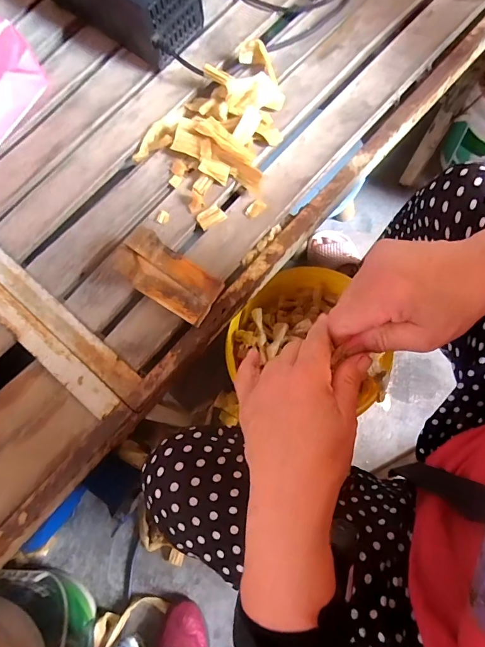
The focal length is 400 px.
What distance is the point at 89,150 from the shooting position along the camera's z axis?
585 millimetres

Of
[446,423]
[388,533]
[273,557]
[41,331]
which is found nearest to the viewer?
[273,557]

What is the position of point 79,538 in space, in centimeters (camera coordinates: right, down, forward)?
(-30.4, 41.0, 75.1)

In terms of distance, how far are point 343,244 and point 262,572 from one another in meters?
0.777

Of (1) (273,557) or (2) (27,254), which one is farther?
(2) (27,254)

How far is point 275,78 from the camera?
0.594m

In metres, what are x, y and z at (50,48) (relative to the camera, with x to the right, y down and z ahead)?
(-0.271, -0.389, 0.648)

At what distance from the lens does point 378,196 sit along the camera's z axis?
970mm

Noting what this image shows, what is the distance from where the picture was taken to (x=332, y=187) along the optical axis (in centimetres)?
53.0

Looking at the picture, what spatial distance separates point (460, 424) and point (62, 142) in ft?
2.050

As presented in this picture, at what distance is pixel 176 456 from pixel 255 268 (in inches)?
9.77

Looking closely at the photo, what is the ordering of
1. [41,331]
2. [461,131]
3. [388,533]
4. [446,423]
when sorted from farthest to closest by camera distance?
[461,131] > [41,331] > [446,423] > [388,533]

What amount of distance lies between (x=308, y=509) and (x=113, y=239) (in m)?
0.441

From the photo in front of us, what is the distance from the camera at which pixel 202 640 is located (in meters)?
0.653

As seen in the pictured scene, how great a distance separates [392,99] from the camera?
555 mm

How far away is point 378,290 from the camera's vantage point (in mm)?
247

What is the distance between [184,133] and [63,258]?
8.76 inches

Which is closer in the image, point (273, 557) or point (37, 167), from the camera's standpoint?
point (273, 557)

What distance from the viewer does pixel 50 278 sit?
53.8cm

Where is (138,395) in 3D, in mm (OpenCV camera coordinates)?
(-120, 88, 480)

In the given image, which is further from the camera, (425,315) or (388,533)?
(388,533)

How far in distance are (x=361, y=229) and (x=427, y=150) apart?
0.213 meters

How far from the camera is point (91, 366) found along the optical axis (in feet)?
1.633
